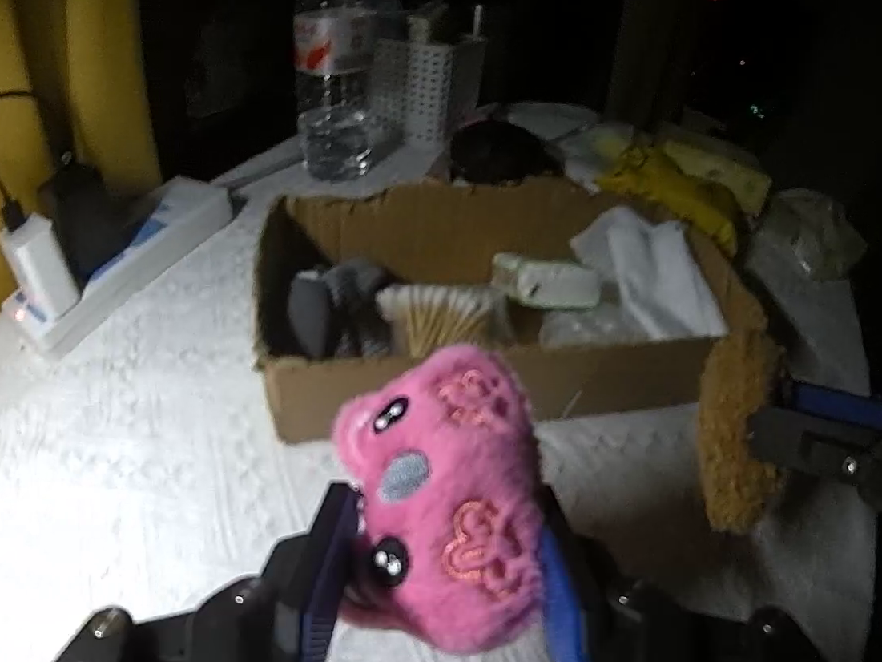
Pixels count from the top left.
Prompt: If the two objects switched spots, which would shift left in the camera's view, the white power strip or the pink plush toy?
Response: the pink plush toy

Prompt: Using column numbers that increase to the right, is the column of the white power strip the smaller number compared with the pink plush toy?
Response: yes

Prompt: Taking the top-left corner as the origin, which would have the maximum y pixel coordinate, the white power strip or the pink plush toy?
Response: the pink plush toy

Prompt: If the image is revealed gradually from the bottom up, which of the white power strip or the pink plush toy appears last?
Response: the white power strip

